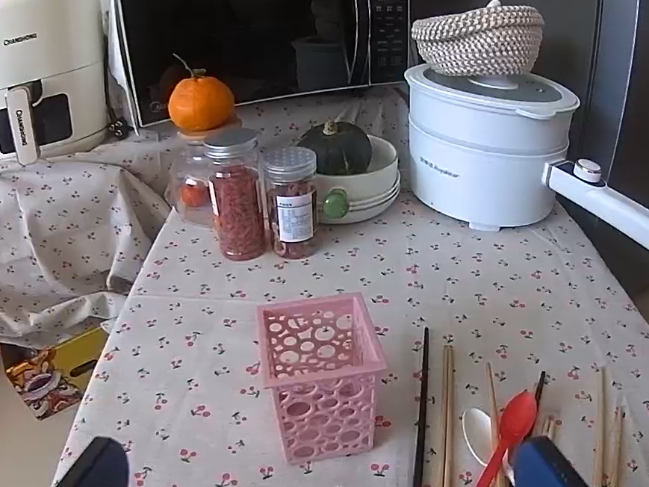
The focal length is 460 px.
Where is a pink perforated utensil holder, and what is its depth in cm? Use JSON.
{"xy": [320, 349], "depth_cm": 35.7}
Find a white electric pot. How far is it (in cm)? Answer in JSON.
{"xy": [490, 164], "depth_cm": 49.8}
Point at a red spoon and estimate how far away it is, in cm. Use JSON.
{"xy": [519, 417], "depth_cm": 32.8}
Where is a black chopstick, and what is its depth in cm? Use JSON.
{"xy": [420, 450], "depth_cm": 33.6}
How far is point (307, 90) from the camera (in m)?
0.666
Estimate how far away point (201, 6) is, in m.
0.517
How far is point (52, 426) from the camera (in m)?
0.725
